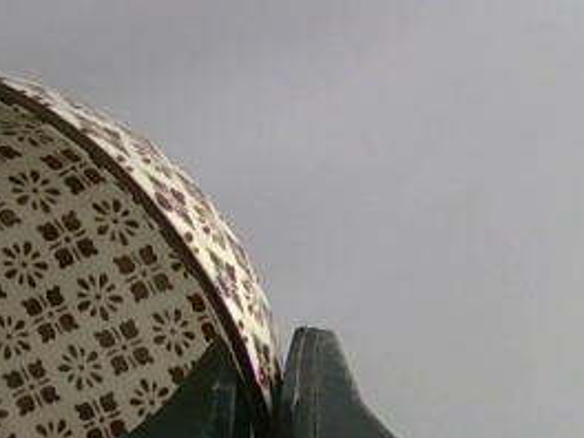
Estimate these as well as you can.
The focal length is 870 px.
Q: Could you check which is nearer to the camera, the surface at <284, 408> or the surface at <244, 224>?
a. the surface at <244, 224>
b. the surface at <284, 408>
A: b. the surface at <284, 408>
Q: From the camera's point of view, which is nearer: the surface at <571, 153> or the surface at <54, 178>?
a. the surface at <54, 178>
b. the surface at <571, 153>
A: a. the surface at <54, 178>
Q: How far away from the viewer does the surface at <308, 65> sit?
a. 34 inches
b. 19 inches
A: b. 19 inches
